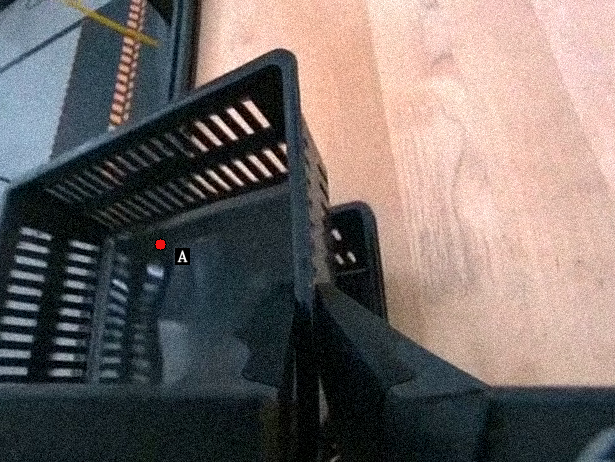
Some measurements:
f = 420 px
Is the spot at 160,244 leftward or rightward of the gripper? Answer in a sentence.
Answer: For the spot at 160,244, it's left.
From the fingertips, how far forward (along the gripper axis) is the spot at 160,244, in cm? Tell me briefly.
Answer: About 9.4 centimetres, forward only.
